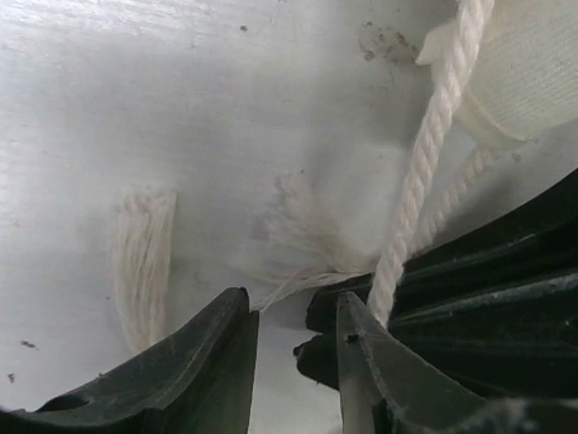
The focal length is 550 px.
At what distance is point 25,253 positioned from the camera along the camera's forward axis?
0.152 meters

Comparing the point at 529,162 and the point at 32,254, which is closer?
the point at 32,254

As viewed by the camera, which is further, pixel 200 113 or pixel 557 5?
pixel 200 113

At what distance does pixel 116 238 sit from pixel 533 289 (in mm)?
114

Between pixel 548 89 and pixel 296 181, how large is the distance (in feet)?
0.262

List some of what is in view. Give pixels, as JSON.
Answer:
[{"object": "cord", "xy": [435, 118]}]

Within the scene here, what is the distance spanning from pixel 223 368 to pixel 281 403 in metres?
0.096

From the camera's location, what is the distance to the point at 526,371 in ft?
0.424

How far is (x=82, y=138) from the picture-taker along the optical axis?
0.488 feet

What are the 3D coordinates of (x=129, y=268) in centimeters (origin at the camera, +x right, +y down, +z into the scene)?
(-4.7, 1.5, 16.2)

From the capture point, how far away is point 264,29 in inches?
6.11

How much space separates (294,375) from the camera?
0.190 metres

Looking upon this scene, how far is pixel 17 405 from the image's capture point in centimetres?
16.3

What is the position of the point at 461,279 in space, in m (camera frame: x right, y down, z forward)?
(0.050, 0.018, 0.157)

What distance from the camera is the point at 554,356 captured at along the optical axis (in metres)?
0.123

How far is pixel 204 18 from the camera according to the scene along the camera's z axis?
0.150 metres

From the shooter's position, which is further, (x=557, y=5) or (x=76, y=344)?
(x=76, y=344)

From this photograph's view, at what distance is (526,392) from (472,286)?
0.110 feet
